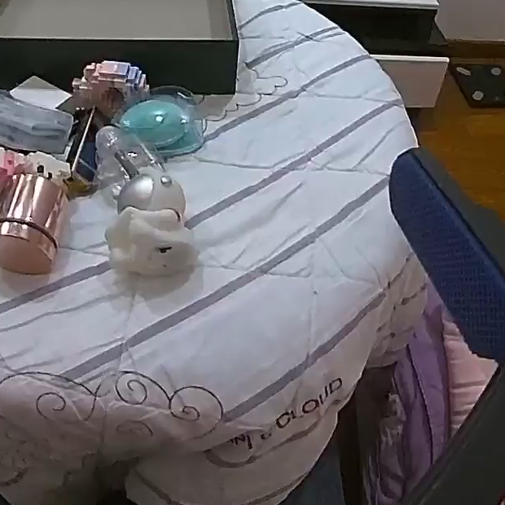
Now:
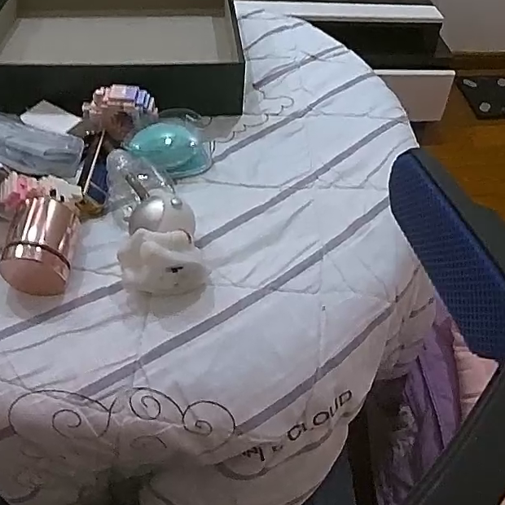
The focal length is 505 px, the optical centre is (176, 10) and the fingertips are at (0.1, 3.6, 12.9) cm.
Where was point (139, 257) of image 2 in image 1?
[127, 236]
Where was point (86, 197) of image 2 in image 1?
[75, 174]
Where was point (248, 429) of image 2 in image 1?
[236, 416]
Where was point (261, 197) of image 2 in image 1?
[253, 177]
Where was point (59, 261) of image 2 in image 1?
[45, 240]
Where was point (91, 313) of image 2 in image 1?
[78, 293]
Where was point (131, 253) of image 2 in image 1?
[119, 232]
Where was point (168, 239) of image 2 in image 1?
[157, 218]
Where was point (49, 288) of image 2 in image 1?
[35, 267]
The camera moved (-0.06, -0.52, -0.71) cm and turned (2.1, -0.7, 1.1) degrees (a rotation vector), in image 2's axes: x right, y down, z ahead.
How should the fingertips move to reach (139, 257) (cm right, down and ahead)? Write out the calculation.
In image 1: (127, 236)
Lens distortion: too large to triangulate
Depth by eye ≈ 27.4 cm
Right of the camera ≈ -2.2 cm
Down from the camera ≈ 14.7 cm
Offset = (right, down, depth) - fingertips = (-2.2, 14.7, 27.4) - (0.1, 3.6, 12.9) = (-2.3, 11.1, 14.5) cm
Between the fingers? no
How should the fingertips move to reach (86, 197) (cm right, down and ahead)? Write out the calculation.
In image 1: (75, 174)
Lens distortion: too large to triangulate
Depth by eye ≈ 34.6 cm
Right of the camera ≈ -6.5 cm
Down from the camera ≈ 13.7 cm
Offset = (right, down, depth) - fingertips = (-6.5, 13.7, 34.6) - (0.1, 3.6, 12.9) = (-6.6, 10.1, 21.7) cm
Between the fingers? no
